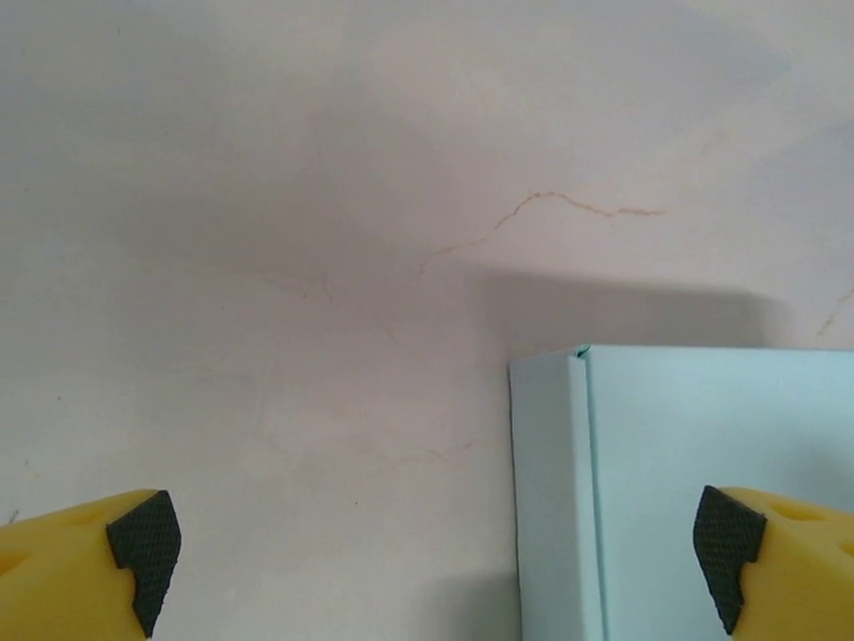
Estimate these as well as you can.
Input: How far does the faint hairline scratch at column 538, row 194 sit from the gripper fingertips? Reply in plain English.
Output: roughly 0.157m
